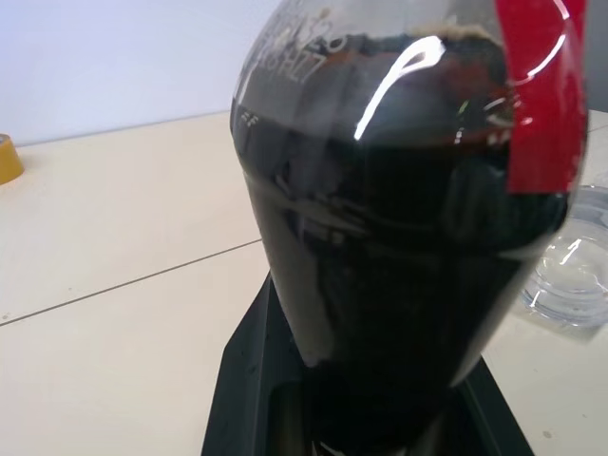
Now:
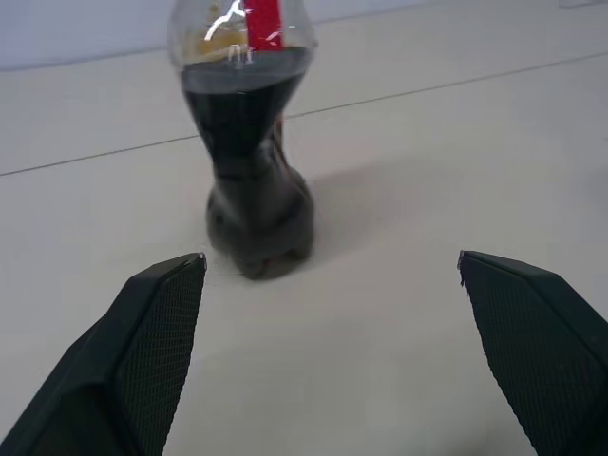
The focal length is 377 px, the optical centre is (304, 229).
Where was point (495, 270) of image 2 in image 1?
on the gripper
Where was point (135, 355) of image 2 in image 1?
on the gripper
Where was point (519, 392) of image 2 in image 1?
on the gripper
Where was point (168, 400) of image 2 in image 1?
on the gripper
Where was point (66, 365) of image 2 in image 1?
on the gripper
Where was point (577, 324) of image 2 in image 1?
on the gripper
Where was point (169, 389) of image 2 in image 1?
on the gripper
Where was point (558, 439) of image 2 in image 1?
on the gripper
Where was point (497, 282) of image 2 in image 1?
on the gripper
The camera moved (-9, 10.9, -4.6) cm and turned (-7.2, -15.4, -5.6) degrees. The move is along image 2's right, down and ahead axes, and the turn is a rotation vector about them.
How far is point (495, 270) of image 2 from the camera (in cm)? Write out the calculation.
Match in image 1: it moves with the camera, so can't triangulate
Depth ≈ 8.5 cm
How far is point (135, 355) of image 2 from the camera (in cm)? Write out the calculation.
Match in image 1: it moves with the camera, so can't triangulate
Depth ≈ 6.2 cm
